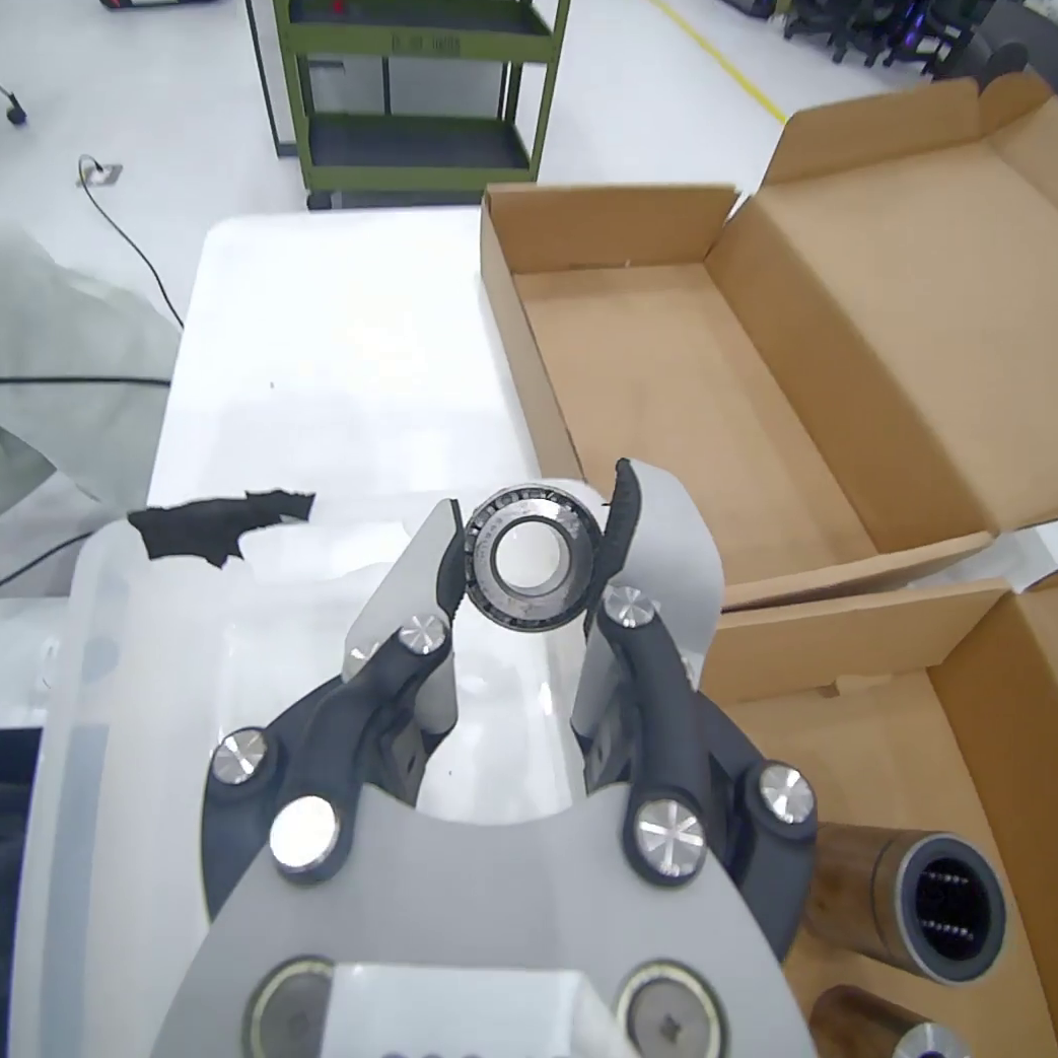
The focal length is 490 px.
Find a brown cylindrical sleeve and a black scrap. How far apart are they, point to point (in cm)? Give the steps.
Brown cylindrical sleeve: at (933, 907), depth ≈ 16.0 cm
Black scrap: at (223, 526), depth ≈ 17.9 cm
Gap across the image ≈ 30.2 cm
Depth gap = 17.9 − 16.0 = 1.9 cm
Total distance = √(gap across the image² + depth gap²) = √(30.2² + 1.9²) = 30.3 cm
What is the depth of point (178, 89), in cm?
157.7
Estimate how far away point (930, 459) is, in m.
0.257
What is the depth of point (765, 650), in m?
0.209
